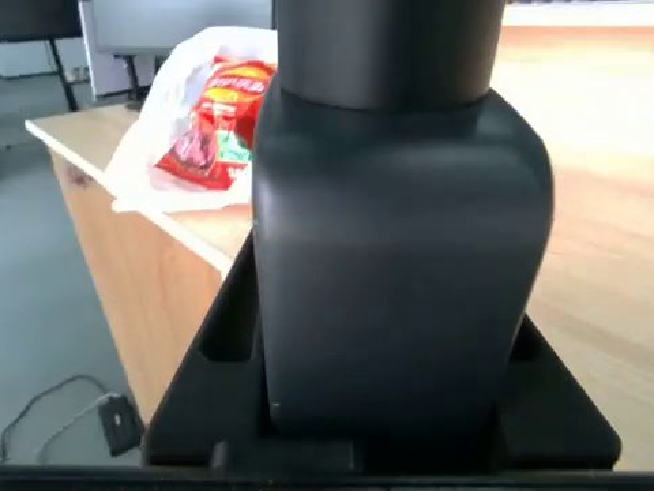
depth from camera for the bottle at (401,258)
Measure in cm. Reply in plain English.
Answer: About 5.7 centimetres from the camera.
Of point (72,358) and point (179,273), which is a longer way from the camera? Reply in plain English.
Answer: Point (72,358) is more distant.
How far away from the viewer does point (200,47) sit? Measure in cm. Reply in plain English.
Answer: I'd estimate 61.0 centimetres.
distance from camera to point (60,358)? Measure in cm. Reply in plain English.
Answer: Looks like 171.1 centimetres.
